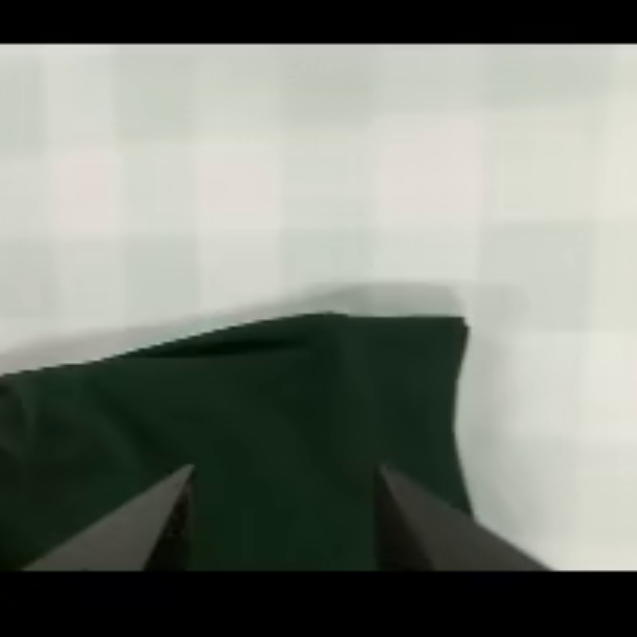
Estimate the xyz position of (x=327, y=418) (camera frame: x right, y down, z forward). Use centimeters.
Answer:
(0.4, 4.0, 28.6)

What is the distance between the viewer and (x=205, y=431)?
0.30 metres

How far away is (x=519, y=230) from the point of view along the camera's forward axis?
269 millimetres

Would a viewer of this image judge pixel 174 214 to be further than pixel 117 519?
Yes

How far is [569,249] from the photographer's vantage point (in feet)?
0.87

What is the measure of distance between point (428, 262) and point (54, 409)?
0.561 feet

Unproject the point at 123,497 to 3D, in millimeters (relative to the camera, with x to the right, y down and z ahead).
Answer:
(-84, 78, 305)

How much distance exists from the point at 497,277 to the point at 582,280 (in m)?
0.03

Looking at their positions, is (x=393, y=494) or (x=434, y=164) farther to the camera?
(x=434, y=164)

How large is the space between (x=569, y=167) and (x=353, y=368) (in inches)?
4.16

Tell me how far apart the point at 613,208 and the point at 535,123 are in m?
0.04

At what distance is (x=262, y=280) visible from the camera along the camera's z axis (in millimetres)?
308

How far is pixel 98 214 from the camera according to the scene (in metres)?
0.33

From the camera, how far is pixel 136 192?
32.3cm

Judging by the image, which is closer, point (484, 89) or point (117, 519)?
point (117, 519)

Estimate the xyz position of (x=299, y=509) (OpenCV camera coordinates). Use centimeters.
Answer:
(-0.8, 7.8, 29.1)

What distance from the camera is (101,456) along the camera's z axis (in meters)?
0.30

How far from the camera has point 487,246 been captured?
274 millimetres

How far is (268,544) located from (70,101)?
0.22 m

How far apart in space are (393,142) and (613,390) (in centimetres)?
12.3

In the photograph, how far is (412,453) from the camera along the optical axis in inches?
11.09
